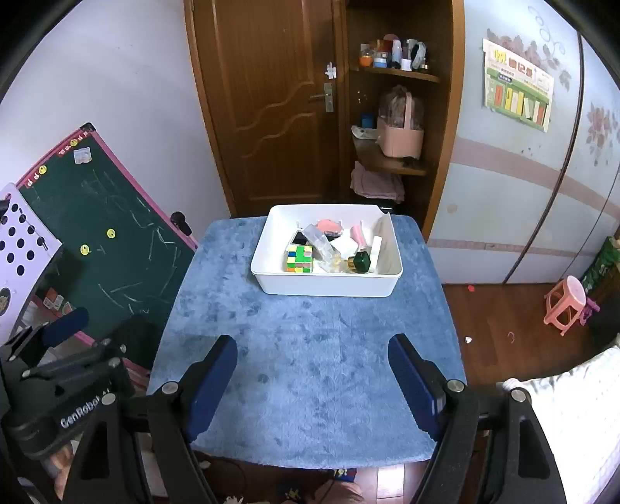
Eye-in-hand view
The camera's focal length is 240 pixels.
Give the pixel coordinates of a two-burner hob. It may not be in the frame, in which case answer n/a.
n/a

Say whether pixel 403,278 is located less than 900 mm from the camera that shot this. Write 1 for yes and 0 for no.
1

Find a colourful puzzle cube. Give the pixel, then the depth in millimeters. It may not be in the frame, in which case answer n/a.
299,259, 511 mm

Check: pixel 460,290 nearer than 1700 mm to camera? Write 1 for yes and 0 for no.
1

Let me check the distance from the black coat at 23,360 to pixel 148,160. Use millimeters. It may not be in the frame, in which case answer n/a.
n/a

